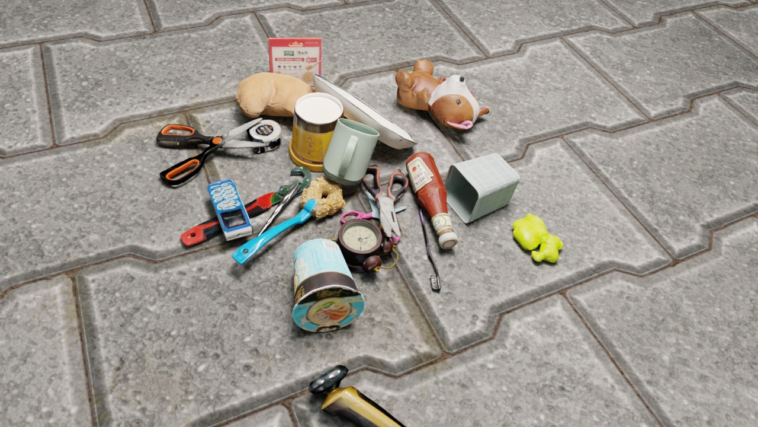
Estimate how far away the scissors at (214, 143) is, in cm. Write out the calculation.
Opposite edges: (162, 128), (261, 120)
True size across the view: about 19.3 cm
Size in the image = sqrt((261 - 162)^2 + (128 - 120)^2) = 99 px
Focal length: about 540 px
Depth = focal length * true size / size in the image = 540 * 19.3 / 99 = 105.3 cm
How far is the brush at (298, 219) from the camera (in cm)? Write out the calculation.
Opposite edges: (237, 262), (339, 186)
True size across the view: about 22.3 cm
Size in the image = sqrt((339 - 237)^2 + (262 - 186)^2) = 127 px
Depth = focal length * true size / size in the image = 540 * 22.3 / 127 = 94.8 cm
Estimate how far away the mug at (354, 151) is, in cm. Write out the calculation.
Opposite edges: (360, 122), (338, 183)
True size across the view: about 11.9 cm
Size in the image = sqrt((360 - 338)^2 + (183 - 122)^2) = 65 px
Depth = focal length * true size / size in the image = 540 * 11.9 / 65 = 98.9 cm
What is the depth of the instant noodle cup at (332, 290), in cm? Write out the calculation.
Opposite edges: (326, 238), (326, 331)
True size across the view: about 14.8 cm
Size in the image = 331 - 238 = 93 px
Depth = focal length * true size / size in the image = 540 * 14.8 / 93 = 85.9 cm
